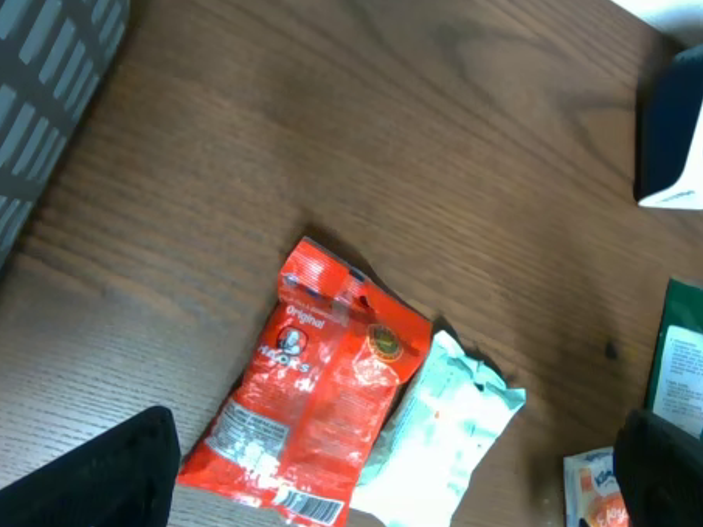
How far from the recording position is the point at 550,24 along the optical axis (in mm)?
385

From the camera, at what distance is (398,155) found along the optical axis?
35.6cm

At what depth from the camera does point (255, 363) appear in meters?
0.30

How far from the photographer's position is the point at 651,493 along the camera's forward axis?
8.0 centimetres

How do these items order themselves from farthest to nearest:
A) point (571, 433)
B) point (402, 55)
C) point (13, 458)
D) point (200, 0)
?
point (571, 433) → point (402, 55) → point (200, 0) → point (13, 458)

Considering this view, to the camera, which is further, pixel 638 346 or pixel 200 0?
pixel 638 346

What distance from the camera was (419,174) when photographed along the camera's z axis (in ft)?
1.18

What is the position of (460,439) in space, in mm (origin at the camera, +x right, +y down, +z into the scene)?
(74, 119, 337)

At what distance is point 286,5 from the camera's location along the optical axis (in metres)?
0.34

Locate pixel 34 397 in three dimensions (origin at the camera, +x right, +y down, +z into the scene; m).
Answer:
(-0.182, 0.078, 0.305)

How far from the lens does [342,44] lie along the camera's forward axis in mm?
347

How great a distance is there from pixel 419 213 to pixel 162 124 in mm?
178

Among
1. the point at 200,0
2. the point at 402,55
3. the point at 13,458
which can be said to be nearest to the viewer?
the point at 13,458

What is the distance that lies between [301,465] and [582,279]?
255mm

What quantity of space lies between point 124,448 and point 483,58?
369mm

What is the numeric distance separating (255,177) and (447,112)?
5.79 inches

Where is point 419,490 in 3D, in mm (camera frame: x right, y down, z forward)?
(46, 151, 332)

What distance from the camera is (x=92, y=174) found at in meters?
0.31

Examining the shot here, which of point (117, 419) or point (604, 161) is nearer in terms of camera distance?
point (117, 419)

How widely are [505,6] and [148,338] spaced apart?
1.142 ft

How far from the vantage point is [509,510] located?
0.38 meters

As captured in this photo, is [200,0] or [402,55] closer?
[200,0]

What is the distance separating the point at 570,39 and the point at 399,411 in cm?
31.9
